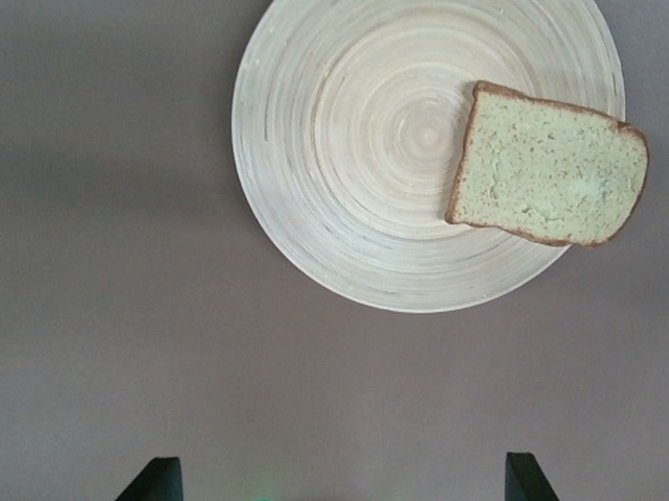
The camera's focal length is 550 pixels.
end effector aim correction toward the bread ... 144 mm to the right; 105 mm up
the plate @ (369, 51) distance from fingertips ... 336 mm
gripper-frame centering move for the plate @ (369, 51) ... 1 mm to the right; 198 mm up
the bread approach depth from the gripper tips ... 278 mm
